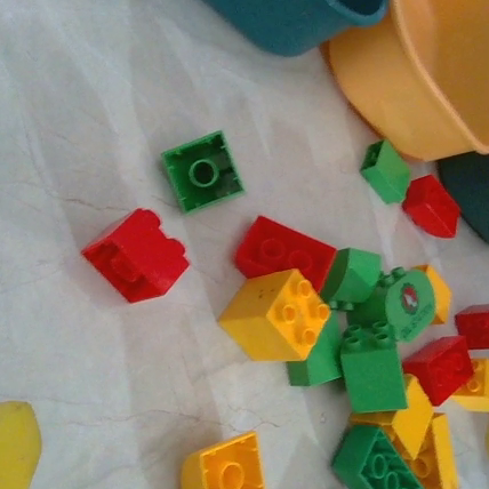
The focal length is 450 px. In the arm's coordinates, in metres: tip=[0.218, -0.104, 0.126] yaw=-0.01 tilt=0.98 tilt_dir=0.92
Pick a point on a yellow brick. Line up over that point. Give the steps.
Yellow brick: at (277, 317)
Going straight down, the gripper lands at: (67, 406)
Gap right in the image ≈ 0.076 m
Gap up in the image ≈ 0.037 m
Image right, in the arm's axes = (cos(yaw), sin(yaw)) = (cos(-0.01), sin(-0.01)) = (1.000, -0.010)
Image up, in the arm's axes = (-sin(yaw), cos(yaw)) = (0.010, 1.000)
Move = gap right × image right + gap up × image up = 0.076 × (1.000, -0.010) + 0.037 × (0.010, 1.000) = (0.076, 0.036) m
New position = tip + move = (0.218, -0.104) + (0.076, 0.036) = (0.294, -0.068) m
Length of the move = √(0.076² + 0.036²) = 0.084 m
Already lined up (within 0.02 m)? 0.084 ≥ 0.02, so no
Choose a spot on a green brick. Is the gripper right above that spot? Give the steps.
Green brick: at (370, 359)
Going straight down, the gripper lands at: (67, 406)
Gap right in the image ≈ 0.149 m
Gap up in the image ≈ 0.019 m
Image right, in the arm's axes = (cos(yaw), sin(yaw)) = (cos(-0.01), sin(-0.01)) = (1.000, -0.010)
Image up, in the arm's axes = (-sin(yaw), cos(yaw)) = (0.010, 1.000)
Move = gap right × image right + gap up × image up = 0.149 × (1.000, -0.010) + 0.019 × (0.010, 1.000) = (0.149, 0.018) m
New position = tip + move = (0.218, -0.104) + (0.149, 0.018) = (0.367, -0.086) m
Length of the move = √(0.149² + 0.018²) = 0.150 m
Lined up (within 0.02 m)? 0.150 ≥ 0.02, so no
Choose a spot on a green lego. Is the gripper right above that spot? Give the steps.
Green lego: at (200, 167)
Going straight down, the gripper lands at: (67, 406)
Gap right in the image ≈ 0.047 m
Gap up in the image ≈ 0.109 m
Image right, in the arm's axes = (cos(yaw), sin(yaw)) = (cos(-0.01), sin(-0.01)) = (1.000, -0.010)
Image up, in the arm's axes = (-sin(yaw), cos(yaw)) = (0.010, 1.000)
Move = gap right × image right + gap up × image up = 0.047 × (1.000, -0.010) + 0.109 × (0.010, 1.000) = (0.048, 0.109) m
New position = tip + move = (0.218, -0.104) + (0.048, 0.109) = (0.266, 0.005) m
Length of the move = √(0.048² + 0.109²) = 0.119 m
Lined up (within 0.02 m)? 0.119 ≥ 0.02, so no
